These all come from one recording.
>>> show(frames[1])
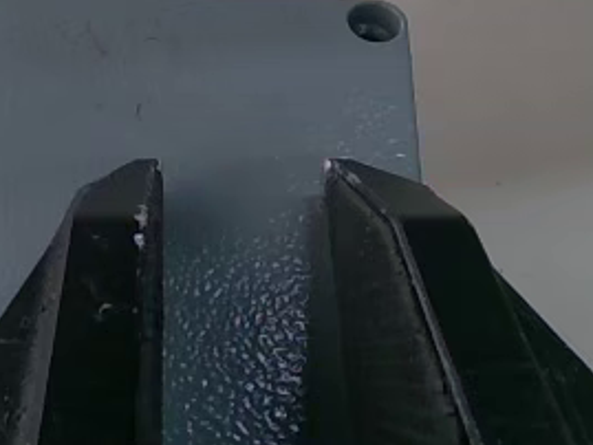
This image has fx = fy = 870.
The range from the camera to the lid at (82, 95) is 11 cm.
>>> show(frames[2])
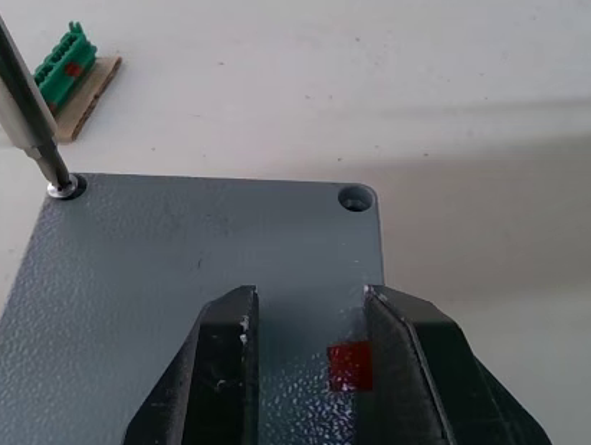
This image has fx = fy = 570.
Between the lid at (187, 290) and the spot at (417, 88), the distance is 18 cm.
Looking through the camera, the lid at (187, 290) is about 11 cm away.
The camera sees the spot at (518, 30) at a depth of 28 cm.
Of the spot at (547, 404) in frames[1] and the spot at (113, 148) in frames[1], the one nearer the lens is the spot at (547, 404) in frames[1].
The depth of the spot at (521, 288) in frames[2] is 19 cm.
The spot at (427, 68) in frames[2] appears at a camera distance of 26 cm.
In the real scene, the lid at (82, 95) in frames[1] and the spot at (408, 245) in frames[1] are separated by 5 cm, point to point.
